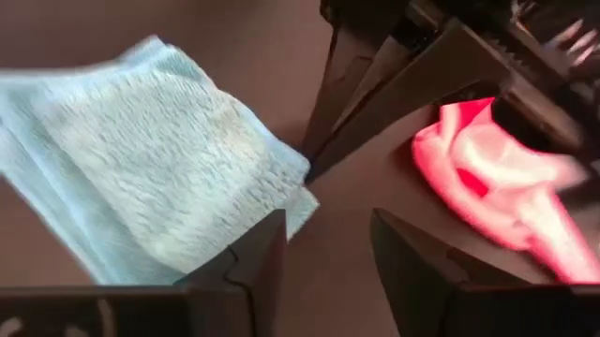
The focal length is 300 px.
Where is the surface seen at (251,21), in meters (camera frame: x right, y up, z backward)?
(-0.043, 0.126, -0.254)

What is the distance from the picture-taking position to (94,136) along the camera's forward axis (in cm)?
16.1

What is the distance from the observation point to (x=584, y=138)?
12.7cm

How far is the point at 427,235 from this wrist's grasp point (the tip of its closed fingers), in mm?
36

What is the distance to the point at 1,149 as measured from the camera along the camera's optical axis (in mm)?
148

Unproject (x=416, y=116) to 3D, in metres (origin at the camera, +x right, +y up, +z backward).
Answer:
(0.116, 0.056, -0.307)

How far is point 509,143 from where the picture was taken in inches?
12.08

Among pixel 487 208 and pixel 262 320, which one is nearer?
pixel 262 320

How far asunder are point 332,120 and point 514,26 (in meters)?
0.073

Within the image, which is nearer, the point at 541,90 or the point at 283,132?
the point at 541,90

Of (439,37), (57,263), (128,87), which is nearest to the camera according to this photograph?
(439,37)

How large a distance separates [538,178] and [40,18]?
0.453m

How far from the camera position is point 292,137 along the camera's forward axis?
9.04 inches

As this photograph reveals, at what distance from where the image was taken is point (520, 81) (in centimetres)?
11.7

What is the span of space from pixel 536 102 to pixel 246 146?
0.476ft

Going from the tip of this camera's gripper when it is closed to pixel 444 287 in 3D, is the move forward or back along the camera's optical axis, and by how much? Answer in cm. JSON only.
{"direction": "back", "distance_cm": 4.8}

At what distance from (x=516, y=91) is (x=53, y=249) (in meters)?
0.219

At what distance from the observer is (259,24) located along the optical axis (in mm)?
256

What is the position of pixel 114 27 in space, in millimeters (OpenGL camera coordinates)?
(-124, 95, -198)

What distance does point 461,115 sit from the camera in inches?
12.44

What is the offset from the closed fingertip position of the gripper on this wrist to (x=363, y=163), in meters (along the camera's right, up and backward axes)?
(0.040, 0.026, -0.143)

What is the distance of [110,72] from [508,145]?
13.72 inches

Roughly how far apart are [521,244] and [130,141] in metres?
0.347

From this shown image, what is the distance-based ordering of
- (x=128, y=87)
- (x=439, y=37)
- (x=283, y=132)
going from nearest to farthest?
1. (x=439, y=37)
2. (x=128, y=87)
3. (x=283, y=132)

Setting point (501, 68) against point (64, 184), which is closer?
point (501, 68)

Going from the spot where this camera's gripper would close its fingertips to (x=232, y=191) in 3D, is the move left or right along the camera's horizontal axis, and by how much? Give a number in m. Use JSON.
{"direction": "left", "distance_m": 0.051}

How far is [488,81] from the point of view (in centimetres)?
10.9
